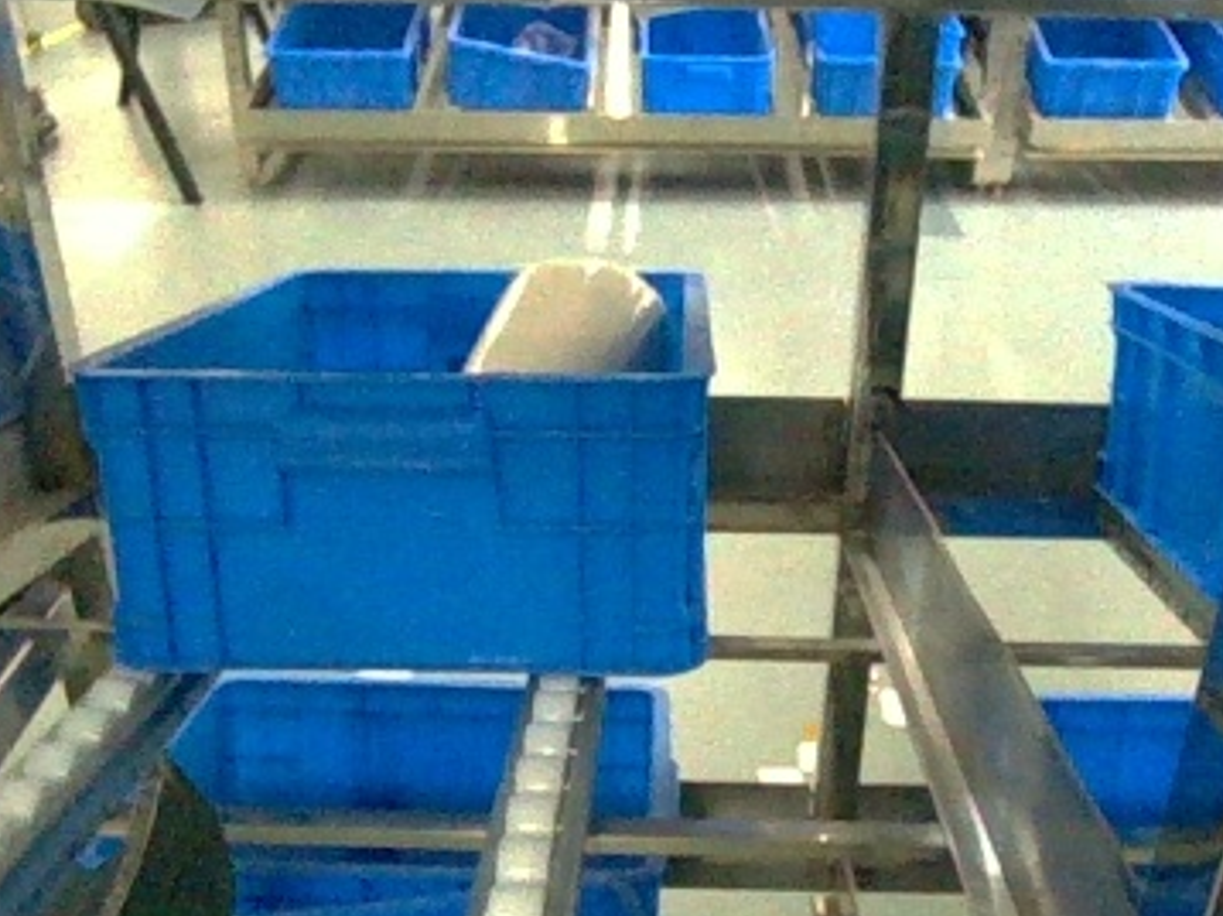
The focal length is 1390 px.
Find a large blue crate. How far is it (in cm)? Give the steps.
Location: (329, 504)
Endpoints: (103, 468), (704, 473)
Apparent size = √((704 - 103)² + (473 - 468)²) = 601 px
Actual size ≈ 30.6 cm
Distance = focal length × actual size / apparent size = 1390 × 30.6 / 601 = 70.8 cm
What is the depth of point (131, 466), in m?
0.697
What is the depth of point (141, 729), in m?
0.729
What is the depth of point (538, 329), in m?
0.966
